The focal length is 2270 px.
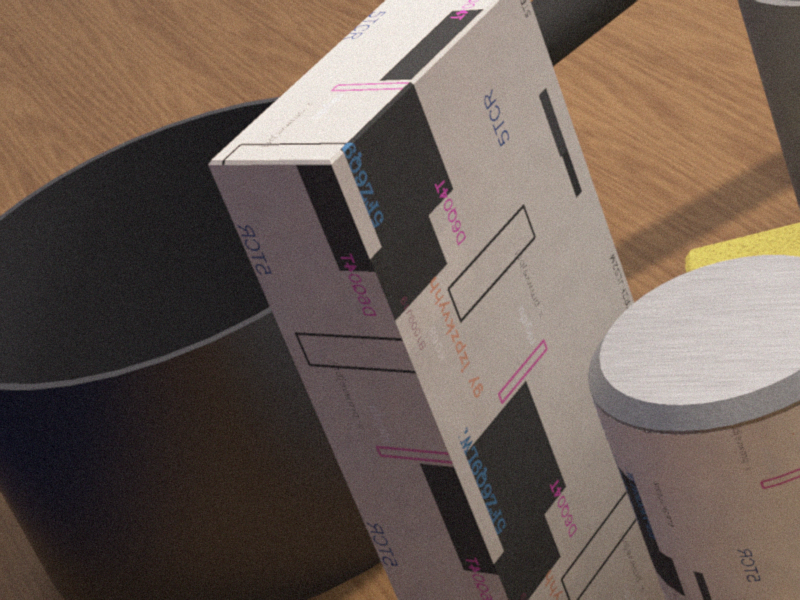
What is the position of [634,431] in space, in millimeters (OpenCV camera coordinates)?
(51, 29, 494)

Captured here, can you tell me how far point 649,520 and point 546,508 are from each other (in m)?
0.063

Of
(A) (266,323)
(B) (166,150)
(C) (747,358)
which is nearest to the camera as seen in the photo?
(C) (747,358)

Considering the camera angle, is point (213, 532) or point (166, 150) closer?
point (213, 532)

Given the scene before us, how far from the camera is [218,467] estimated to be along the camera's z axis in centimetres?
66.4

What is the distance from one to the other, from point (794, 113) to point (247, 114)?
19.1 centimetres

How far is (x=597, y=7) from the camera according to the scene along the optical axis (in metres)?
0.744

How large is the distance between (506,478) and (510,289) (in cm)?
4.7

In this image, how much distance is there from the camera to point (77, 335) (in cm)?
80.0

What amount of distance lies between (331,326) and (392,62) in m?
0.064

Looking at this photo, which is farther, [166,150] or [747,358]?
[166,150]

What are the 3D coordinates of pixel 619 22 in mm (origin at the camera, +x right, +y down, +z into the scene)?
(95, -120, 977)

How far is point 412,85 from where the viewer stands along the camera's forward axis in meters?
0.525

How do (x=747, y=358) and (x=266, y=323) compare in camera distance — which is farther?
(x=266, y=323)

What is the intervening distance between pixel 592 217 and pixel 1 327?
264 millimetres

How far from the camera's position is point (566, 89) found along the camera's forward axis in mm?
938

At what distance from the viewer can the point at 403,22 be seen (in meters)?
0.557

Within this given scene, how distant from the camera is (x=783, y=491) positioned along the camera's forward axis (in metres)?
0.489

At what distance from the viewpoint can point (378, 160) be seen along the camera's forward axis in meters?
0.516

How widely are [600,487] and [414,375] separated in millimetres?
85

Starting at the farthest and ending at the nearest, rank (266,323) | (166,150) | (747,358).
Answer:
(166,150), (266,323), (747,358)

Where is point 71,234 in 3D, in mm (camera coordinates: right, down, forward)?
(-115, -23, 793)

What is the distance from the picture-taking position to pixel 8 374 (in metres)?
0.772
